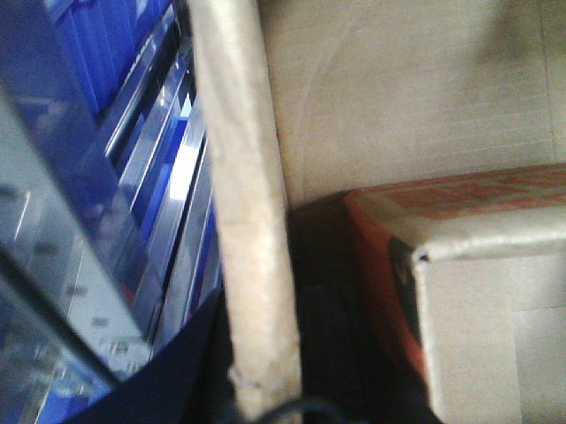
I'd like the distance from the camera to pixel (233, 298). 6.1 cm
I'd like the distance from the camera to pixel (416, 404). 6.8 cm
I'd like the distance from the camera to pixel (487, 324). 24.2 cm
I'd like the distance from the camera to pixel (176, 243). 50.2 cm
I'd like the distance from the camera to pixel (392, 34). 23.2 cm
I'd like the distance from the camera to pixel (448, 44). 23.1 cm
